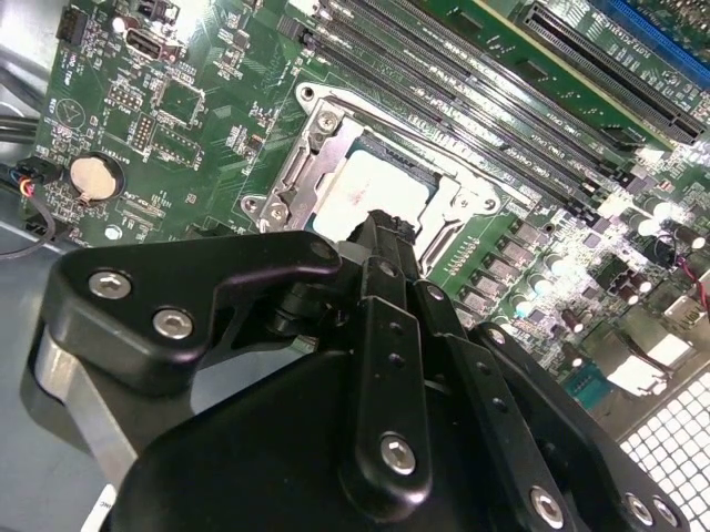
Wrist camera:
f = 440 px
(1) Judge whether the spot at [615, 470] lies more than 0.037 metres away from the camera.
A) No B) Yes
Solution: B
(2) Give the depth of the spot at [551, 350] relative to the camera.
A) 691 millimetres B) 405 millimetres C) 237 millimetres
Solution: C
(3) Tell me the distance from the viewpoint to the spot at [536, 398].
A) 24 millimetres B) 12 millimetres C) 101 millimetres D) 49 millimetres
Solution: C
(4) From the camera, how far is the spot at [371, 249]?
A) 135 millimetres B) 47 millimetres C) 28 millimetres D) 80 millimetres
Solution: A
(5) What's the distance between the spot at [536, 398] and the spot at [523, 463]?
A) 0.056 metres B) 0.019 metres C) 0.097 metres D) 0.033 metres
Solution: D
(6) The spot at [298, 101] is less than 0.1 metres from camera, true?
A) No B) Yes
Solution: A
